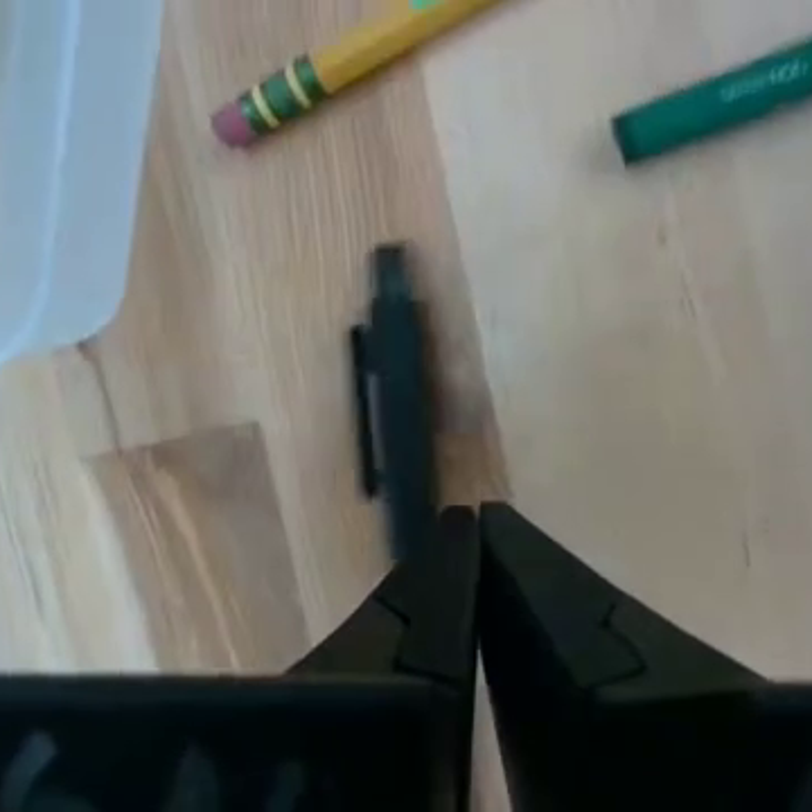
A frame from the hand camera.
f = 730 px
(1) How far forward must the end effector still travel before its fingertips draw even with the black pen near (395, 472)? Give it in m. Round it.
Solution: 0.02 m in the pointing direction.
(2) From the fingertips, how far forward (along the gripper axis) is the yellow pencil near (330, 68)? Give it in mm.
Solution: Estimated 38 mm.
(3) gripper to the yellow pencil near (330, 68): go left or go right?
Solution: The answer is left.
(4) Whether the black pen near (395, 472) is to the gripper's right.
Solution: Nope.
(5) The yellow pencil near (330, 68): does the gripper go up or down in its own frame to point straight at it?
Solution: Shift up.
